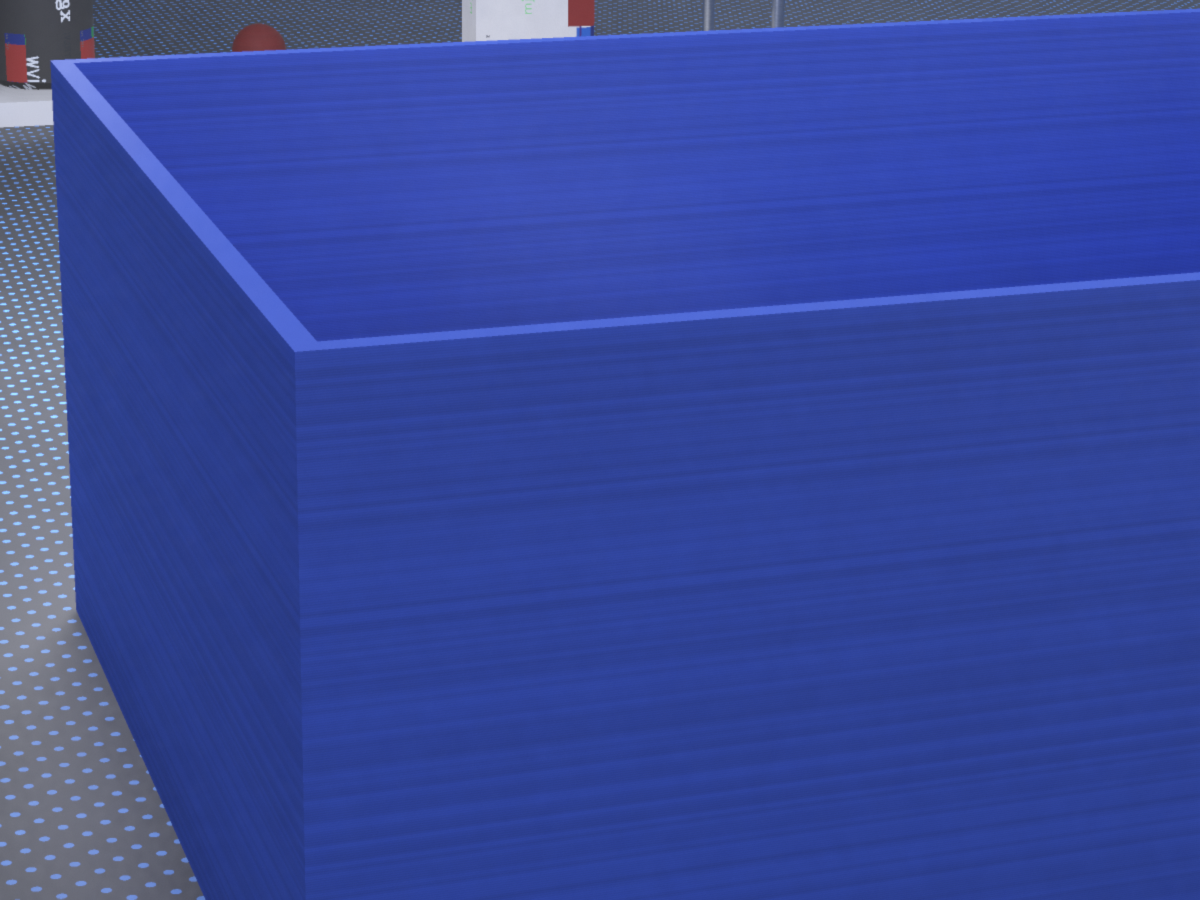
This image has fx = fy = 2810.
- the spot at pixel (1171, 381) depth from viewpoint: 30.5 in
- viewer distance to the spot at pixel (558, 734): 29.3 in
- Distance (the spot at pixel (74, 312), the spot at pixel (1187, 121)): 19.1 in
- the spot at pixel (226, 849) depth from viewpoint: 33.1 in
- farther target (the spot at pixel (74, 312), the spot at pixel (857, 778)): The spot at pixel (74, 312)
